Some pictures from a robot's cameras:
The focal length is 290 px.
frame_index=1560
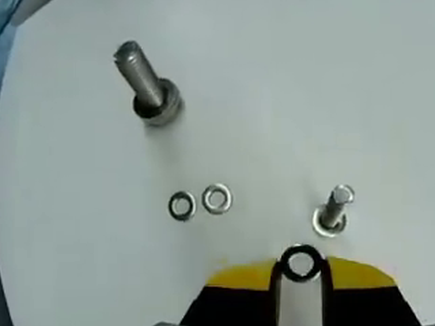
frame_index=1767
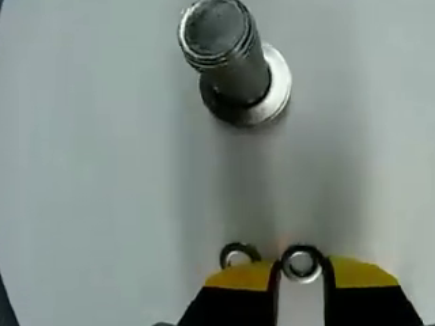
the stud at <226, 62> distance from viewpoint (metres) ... 0.063
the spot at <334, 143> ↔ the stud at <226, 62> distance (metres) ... 0.074
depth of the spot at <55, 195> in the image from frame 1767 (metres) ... 0.157
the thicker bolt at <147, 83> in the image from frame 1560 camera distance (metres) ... 0.182
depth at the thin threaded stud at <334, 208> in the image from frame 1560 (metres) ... 0.118
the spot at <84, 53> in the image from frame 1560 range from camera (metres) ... 0.284
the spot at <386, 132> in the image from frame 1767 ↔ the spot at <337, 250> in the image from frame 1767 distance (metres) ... 0.059
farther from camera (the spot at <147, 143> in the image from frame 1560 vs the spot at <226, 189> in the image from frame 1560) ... spot at <147, 143> in the image from frame 1560
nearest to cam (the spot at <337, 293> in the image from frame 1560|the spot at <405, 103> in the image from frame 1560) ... spot at <337, 293> in the image from frame 1560
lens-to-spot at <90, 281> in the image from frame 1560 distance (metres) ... 0.183
